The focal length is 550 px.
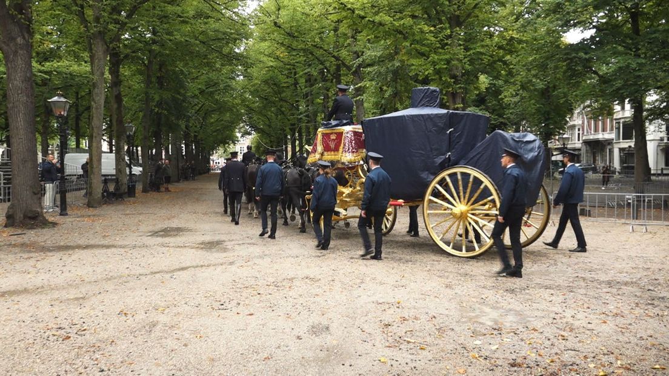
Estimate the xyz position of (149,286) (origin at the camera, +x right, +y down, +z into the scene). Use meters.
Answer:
(-2.52, 1.34, 7.48)

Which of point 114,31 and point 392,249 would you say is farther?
point 114,31

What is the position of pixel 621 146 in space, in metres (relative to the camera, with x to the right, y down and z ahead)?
(33.60, -4.86, 64.12)

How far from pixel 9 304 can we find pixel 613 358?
6.56 m

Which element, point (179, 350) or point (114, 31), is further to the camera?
point (114, 31)

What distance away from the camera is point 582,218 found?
1670cm

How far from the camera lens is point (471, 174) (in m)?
9.18

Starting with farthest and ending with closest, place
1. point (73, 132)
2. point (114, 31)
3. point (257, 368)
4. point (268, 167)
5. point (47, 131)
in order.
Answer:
point (73, 132) → point (47, 131) → point (114, 31) → point (268, 167) → point (257, 368)

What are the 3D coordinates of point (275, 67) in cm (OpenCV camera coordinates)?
(-361, -736, 3350)

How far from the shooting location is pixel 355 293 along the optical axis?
6.97m

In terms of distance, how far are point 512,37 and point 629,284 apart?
13.5 metres

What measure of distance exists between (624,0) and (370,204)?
16614 millimetres

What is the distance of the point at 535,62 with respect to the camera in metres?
22.8

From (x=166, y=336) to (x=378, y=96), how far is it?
16.5 m

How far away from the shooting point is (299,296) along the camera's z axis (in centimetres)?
682

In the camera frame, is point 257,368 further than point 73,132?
No

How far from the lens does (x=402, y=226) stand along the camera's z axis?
1484 centimetres

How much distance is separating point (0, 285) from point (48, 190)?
41.5 ft

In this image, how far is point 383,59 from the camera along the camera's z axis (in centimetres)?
1989

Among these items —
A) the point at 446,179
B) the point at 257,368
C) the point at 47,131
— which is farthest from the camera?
the point at 47,131

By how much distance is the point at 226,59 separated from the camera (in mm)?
24688

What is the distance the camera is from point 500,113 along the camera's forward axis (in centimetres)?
3975

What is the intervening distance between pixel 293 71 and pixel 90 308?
2918 cm
